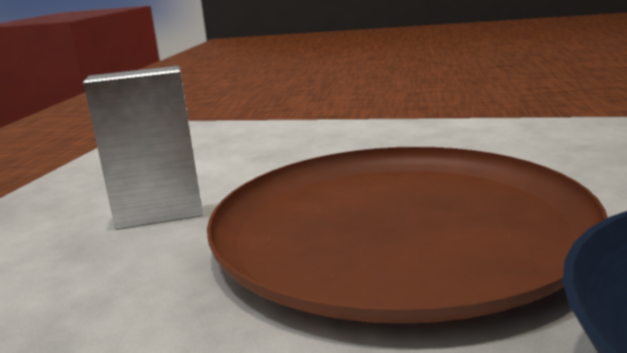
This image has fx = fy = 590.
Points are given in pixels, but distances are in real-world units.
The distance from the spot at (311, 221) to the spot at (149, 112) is 10.8 cm.
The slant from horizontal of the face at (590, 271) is 59°.
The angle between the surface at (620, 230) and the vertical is 28°.
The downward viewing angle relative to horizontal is 20°.
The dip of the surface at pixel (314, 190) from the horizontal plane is 0°.
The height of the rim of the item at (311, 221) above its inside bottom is 1.2 cm.
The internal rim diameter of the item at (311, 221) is 19.4 cm.
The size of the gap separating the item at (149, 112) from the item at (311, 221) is 2.1 cm.
